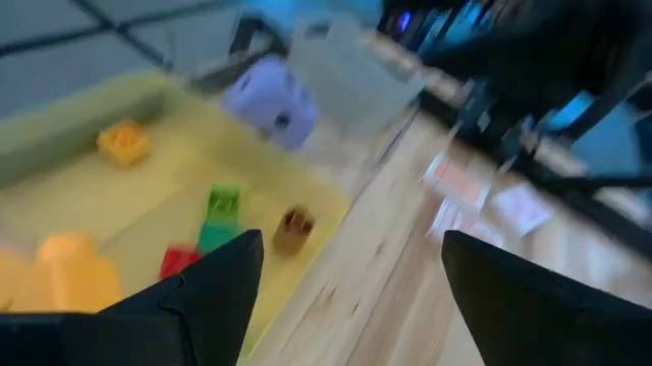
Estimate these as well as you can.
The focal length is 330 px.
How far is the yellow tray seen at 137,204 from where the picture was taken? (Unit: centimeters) 31.2 centimeters.
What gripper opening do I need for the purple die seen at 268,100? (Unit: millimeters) Around 94 millimeters, I'd say.
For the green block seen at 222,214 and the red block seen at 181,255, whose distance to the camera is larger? The green block, I'd say.
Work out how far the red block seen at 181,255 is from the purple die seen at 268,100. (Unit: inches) Roughly 6.6 inches in a straight line.
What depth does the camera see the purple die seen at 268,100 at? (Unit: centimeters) Around 33.2 centimeters.
